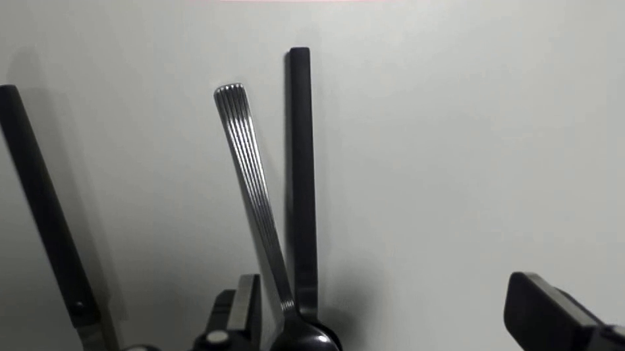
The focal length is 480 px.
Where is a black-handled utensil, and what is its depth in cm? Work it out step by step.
Position in the image: (304, 181)
Edges: (289, 52), (319, 328)
Span in pixels = √((319 - 289)² + (328 - 52)²) = 278 px
Actual span ≈ 13.7 cm
Depth = focal length · actual span / span in pixels = 480 · 13.7 / 278 = 23.7 cm
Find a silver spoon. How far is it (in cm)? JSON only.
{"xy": [256, 191], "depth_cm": 23.5}
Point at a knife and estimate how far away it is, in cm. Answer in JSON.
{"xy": [49, 217], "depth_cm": 21.8}
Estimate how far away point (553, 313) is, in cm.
13.5
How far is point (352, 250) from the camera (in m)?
0.251
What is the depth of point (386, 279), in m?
0.258
